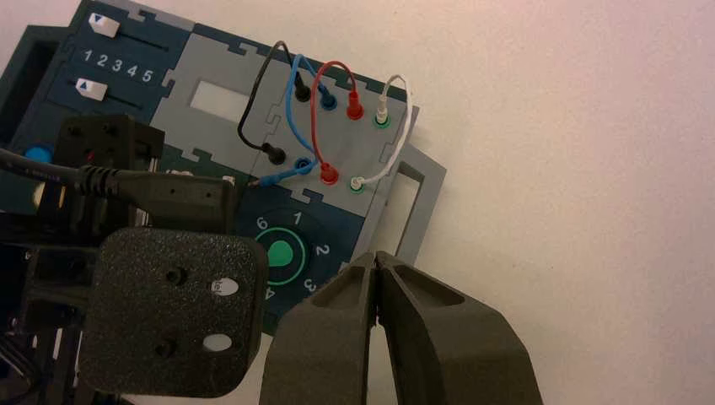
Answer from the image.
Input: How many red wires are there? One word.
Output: One
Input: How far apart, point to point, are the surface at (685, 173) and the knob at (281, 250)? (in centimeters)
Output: Approximately 39.7 cm.
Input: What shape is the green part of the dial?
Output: The green part of the dial is round.
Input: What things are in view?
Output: Panel board, wires, dial, sliders, gripper fingers, black cable
